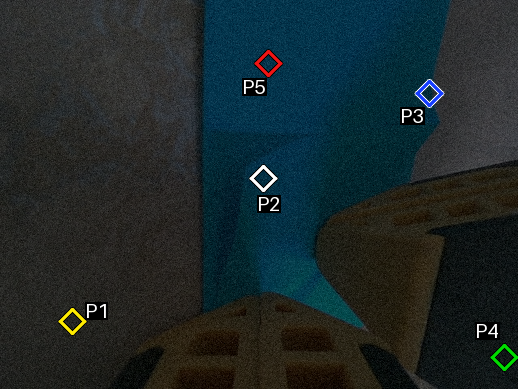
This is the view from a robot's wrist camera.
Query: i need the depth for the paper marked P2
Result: approximately 80 millimetres
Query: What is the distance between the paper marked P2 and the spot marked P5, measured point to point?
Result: approximately 27 millimetres
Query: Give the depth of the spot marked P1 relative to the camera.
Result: approximately 61 millimetres
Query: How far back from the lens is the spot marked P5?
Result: approximately 70 millimetres
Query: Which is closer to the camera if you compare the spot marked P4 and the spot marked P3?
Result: the spot marked P4
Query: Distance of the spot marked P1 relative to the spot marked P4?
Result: approximately 91 millimetres
